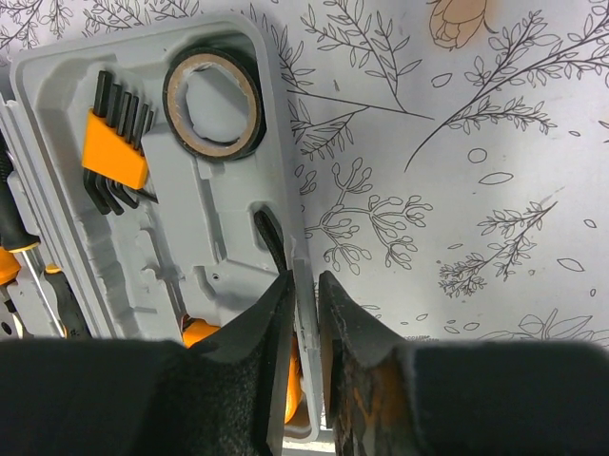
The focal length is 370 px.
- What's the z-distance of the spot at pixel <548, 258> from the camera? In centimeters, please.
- ~14.4 centimeters
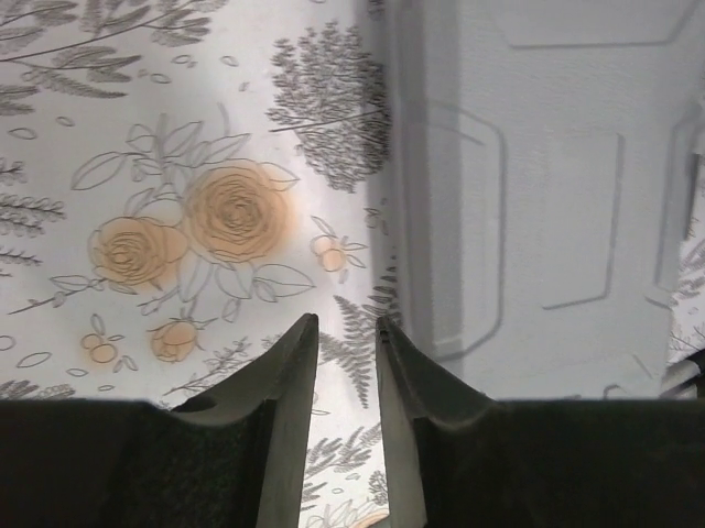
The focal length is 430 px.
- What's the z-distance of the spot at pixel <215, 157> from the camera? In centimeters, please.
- ~16.0 centimeters
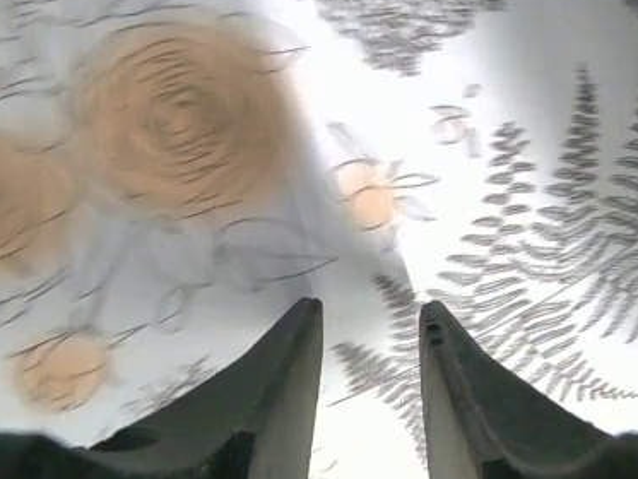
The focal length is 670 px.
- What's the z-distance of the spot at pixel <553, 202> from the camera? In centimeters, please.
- ~15.7 centimeters
